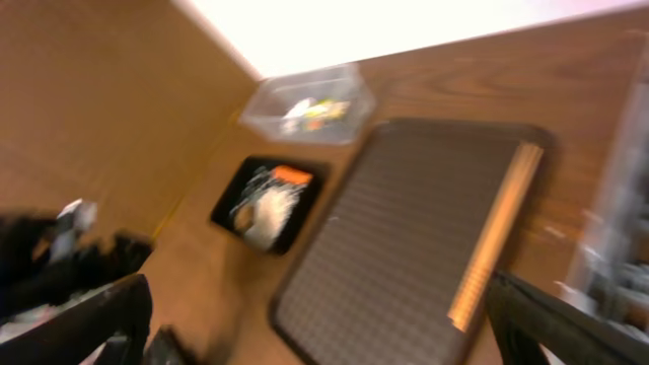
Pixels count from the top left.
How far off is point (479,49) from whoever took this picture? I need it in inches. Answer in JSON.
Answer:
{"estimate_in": 22.2}
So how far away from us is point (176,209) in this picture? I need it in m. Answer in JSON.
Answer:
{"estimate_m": 1.016}
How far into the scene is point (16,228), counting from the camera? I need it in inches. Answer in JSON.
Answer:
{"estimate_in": 14.5}
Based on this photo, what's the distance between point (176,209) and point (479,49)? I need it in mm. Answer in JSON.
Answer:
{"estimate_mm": 906}
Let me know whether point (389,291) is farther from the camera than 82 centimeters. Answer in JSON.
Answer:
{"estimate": false}
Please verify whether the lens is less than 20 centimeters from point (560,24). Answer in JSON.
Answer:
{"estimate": false}
